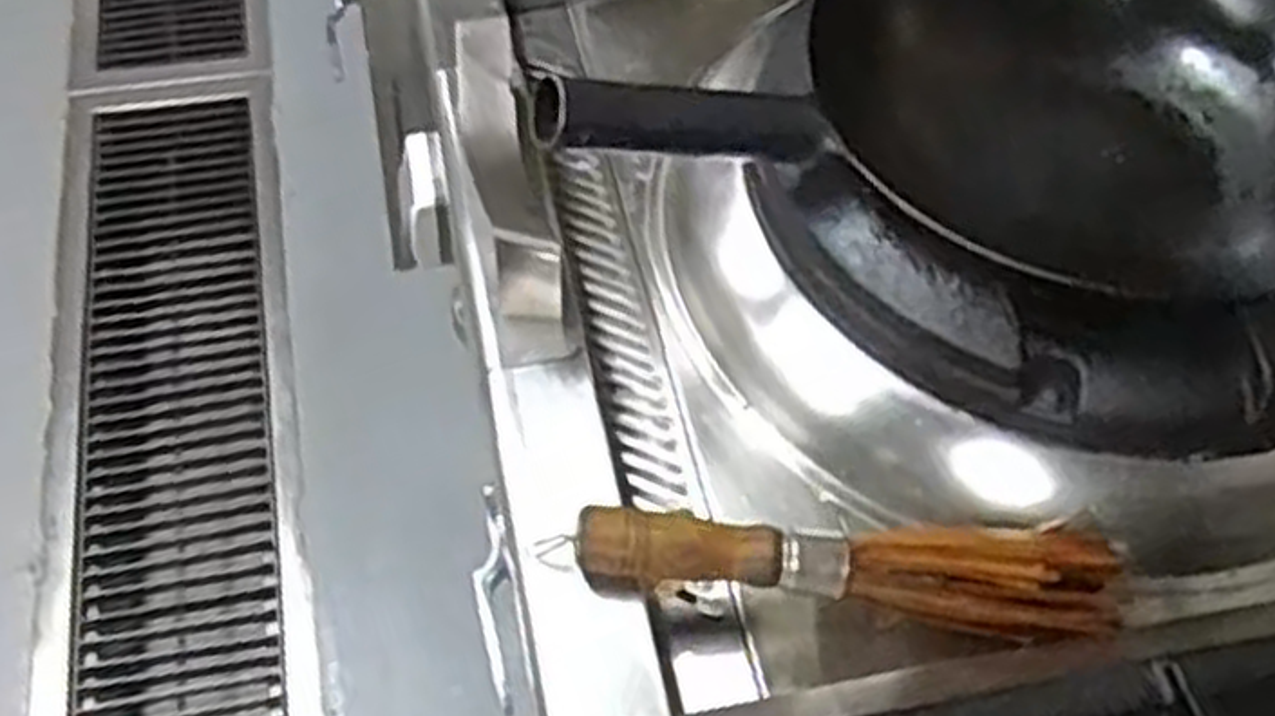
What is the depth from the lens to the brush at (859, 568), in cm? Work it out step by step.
Opposite edges: (548, 565), (1126, 591)
Real size across the line of sight: about 28.5 cm
Apparent size = sqrt((1126 - 548)^2 + (591 - 565)^2) = 579 px
Focal length: about 1330 px
Depth = focal length * real size / apparent size = 1330 * 28.5 / 579 = 65.5 cm
